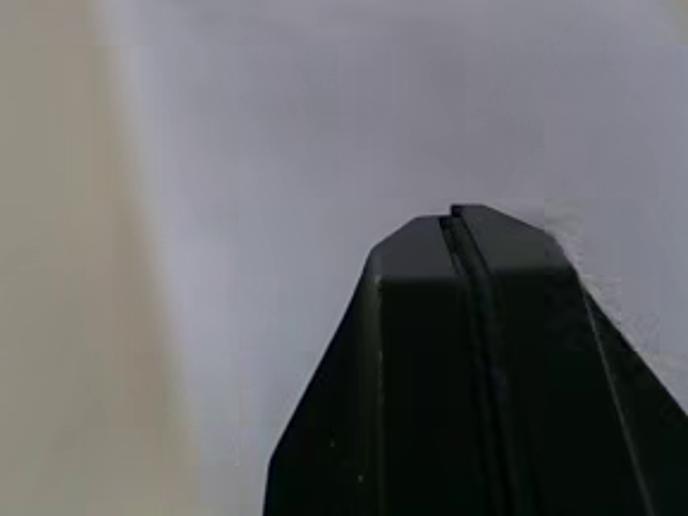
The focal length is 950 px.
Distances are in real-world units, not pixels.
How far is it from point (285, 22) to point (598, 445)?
0.352ft

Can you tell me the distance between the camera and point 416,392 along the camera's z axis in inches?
2.59

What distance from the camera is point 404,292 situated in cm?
7.3

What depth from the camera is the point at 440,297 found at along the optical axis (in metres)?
0.07

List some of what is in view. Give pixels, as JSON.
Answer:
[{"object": "lid", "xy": [395, 44]}]

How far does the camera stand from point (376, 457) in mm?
63

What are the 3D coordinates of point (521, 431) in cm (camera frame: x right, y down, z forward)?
(1.2, 1.1, 6.3)

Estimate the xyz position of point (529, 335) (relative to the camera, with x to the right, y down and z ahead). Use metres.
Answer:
(0.013, 0.006, 0.069)

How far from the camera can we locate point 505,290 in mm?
72

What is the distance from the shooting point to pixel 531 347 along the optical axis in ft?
0.22

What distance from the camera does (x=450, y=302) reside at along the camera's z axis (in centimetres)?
7.1

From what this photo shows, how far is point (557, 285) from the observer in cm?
7.2
